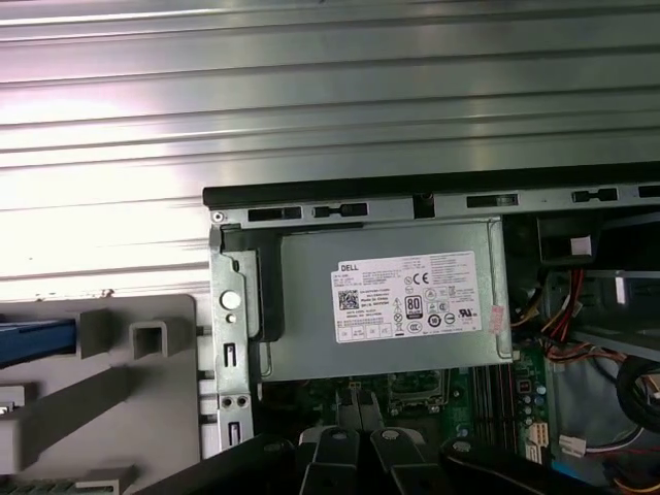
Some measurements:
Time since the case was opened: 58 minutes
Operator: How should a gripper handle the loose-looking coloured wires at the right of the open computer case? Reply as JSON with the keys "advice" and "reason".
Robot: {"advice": "Keep the gripper clear of the wires, or move them aside gently without pulling.", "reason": "They could snag or be pulled out of their connectors."}
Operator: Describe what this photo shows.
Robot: An open computer case is seen from above, with a metal power supply carrying a white printed label across its middle. Part of a green circuit board and some coloured wires can be seen beside it, and a black gripper reaches in from the bottom edge. A grey plastic part is at the left, and ridged, shiny metal fills the top.
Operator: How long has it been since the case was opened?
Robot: It has been 58 minutes since the case was opened.
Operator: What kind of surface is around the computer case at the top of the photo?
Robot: It is a shiny, silver metal surface with long ridges or grooves.
Operator: What depth does the camera see the point @ [37, 341] at? Measure in millimetres.
Robot: 284
